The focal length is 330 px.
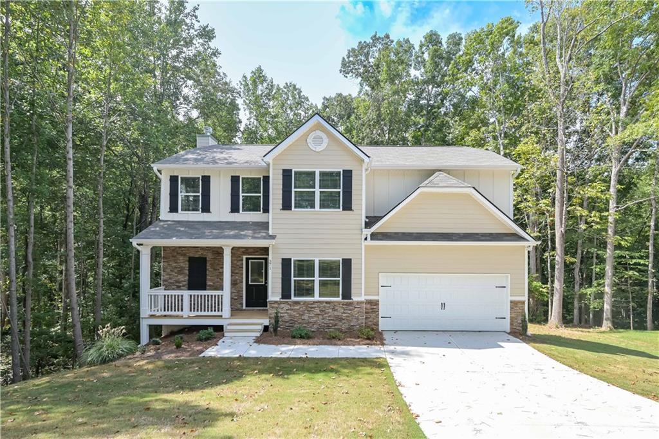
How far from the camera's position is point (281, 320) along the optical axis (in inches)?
447

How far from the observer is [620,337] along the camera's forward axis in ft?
45.5

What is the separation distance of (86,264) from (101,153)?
9365 mm

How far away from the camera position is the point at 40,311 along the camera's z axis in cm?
1694

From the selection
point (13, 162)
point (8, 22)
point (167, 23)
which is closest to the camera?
point (8, 22)

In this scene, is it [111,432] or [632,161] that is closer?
[111,432]

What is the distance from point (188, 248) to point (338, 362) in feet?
25.1

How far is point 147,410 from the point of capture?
586cm

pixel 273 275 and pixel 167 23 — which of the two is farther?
pixel 167 23

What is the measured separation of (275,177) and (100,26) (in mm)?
7828

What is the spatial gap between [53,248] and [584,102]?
29982 mm

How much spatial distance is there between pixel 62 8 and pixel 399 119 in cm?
2006

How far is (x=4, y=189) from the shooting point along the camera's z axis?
12156 millimetres

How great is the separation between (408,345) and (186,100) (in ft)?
67.6

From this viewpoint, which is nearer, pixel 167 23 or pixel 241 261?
pixel 241 261

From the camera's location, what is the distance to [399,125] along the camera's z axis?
25.2 metres

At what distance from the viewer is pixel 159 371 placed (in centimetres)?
799

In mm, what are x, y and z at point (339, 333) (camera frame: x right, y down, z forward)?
(330, 3776, 10836)

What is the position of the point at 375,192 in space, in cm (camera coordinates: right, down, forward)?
(185, -107, 1316)

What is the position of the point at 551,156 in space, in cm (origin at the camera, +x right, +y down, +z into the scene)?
(1141, -326, 1688)

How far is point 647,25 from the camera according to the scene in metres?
15.4

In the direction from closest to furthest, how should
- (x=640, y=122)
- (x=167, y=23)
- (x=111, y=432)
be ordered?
(x=111, y=432)
(x=640, y=122)
(x=167, y=23)

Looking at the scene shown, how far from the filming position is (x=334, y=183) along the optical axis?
11766 millimetres
